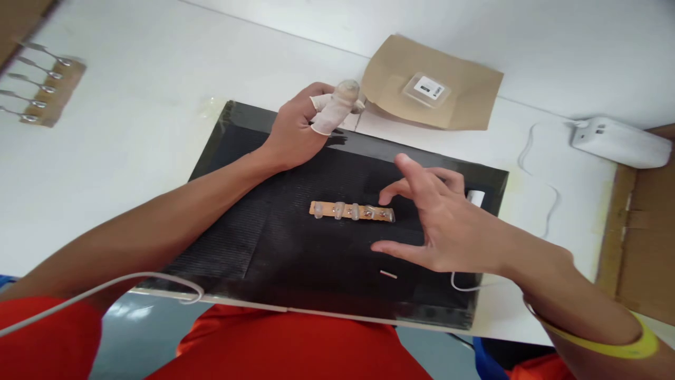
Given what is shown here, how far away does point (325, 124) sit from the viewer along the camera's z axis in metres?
0.144

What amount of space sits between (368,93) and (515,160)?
28.3cm

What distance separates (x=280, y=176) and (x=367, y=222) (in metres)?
0.146

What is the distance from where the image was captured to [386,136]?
0.811 feet

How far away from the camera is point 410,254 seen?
0.508 feet

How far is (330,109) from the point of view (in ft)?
0.445

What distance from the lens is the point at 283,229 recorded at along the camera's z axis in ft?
0.708

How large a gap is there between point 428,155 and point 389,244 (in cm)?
19.5

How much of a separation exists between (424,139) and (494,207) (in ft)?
0.612

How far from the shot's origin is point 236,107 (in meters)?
0.222

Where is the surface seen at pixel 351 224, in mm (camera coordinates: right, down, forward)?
(20, 65, 227)

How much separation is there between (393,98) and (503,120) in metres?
0.192

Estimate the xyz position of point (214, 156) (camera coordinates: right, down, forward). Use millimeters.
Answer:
(-162, -58, 218)

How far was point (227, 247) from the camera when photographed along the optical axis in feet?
0.670

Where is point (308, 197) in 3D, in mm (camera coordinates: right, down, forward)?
(-39, 16, 225)

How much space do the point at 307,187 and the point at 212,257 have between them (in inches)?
6.42

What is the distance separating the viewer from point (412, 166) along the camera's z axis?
4.89 inches

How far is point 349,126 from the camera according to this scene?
243 millimetres
